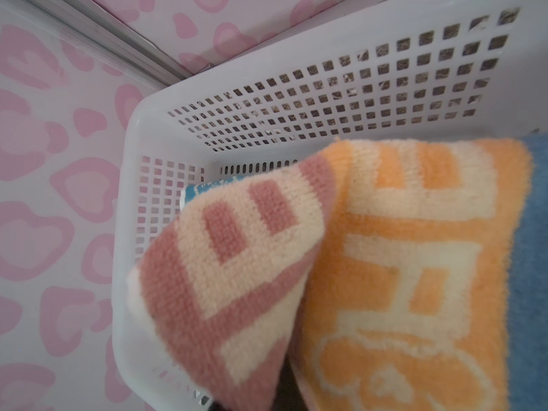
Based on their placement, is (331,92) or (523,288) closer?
(523,288)

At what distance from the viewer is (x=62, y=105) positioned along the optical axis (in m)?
0.23

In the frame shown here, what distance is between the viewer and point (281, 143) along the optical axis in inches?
9.77

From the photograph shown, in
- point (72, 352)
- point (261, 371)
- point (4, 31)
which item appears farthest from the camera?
point (72, 352)

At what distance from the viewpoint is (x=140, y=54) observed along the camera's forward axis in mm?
288

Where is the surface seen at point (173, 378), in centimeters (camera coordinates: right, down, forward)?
(-9.3, 14.9, 20.6)

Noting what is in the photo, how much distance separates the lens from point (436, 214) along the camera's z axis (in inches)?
3.25

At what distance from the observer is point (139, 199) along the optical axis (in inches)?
9.41

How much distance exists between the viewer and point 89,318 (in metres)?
0.25

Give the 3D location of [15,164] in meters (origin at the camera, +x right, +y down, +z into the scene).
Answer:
(-0.248, -0.037, 0.202)

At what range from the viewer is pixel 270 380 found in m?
0.06

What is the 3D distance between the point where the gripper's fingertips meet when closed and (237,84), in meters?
0.17

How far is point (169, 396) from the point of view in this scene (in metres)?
0.19

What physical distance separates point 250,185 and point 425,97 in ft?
0.53

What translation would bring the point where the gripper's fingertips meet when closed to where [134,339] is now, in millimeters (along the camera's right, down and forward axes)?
(-138, 80, 137)

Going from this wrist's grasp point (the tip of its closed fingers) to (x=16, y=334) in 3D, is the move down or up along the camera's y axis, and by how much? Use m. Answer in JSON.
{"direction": "down", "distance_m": 0.063}

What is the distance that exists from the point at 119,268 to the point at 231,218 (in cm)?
22.8

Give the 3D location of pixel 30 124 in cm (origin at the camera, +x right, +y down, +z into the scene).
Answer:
(-24.4, -7.6, 21.2)

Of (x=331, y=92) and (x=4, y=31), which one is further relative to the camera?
(x=4, y=31)

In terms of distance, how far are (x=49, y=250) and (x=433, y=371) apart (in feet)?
1.05

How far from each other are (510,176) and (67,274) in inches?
13.73

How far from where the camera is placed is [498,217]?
8.2 cm

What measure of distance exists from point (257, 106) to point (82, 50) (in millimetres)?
234

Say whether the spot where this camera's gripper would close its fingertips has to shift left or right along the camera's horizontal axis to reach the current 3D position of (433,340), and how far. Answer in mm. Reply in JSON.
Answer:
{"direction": "right", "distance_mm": 65}

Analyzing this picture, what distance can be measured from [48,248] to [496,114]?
1.314 ft

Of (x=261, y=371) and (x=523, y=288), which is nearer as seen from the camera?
(x=261, y=371)

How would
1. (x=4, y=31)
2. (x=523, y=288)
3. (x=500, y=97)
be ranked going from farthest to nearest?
(x=4, y=31), (x=500, y=97), (x=523, y=288)
